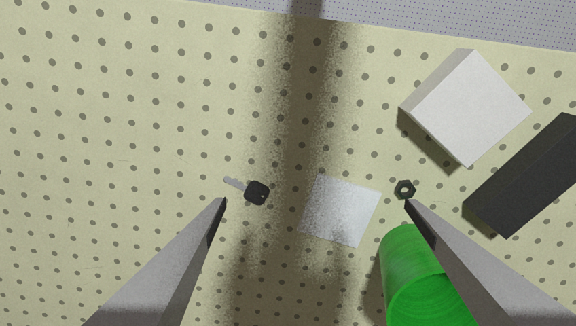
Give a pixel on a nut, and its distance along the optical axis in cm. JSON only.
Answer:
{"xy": [407, 193], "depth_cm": 31.8}

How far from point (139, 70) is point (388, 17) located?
99.4cm

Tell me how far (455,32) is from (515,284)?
47.58 inches

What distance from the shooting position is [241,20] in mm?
274

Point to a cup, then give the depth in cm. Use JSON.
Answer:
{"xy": [422, 295], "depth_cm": 32.5}

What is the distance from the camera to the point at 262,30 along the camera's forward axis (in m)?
0.28

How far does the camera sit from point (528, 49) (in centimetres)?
27.4

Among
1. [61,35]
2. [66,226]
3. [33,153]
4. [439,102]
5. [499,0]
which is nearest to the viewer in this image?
[439,102]

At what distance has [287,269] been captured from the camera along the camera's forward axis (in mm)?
359

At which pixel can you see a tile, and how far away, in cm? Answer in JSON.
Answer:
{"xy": [338, 210], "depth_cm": 32.6}

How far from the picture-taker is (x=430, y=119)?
0.26 m

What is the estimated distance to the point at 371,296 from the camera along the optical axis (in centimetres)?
36.7

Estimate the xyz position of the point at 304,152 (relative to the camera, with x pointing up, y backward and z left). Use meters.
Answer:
(0.010, -0.312, -0.016)

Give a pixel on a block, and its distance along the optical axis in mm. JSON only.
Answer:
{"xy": [528, 178], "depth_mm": 286}

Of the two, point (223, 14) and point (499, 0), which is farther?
point (499, 0)

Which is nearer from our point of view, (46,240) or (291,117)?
(291,117)

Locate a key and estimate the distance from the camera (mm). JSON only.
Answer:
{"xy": [250, 190], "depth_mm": 324}

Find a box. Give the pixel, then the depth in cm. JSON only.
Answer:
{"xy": [465, 106], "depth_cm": 25.9}

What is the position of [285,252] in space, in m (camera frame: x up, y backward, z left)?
(-0.096, -0.352, 0.003)

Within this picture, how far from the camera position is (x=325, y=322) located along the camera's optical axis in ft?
1.26

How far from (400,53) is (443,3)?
974 millimetres

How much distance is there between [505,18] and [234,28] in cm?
114.4

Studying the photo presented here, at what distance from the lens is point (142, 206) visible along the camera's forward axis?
338 millimetres
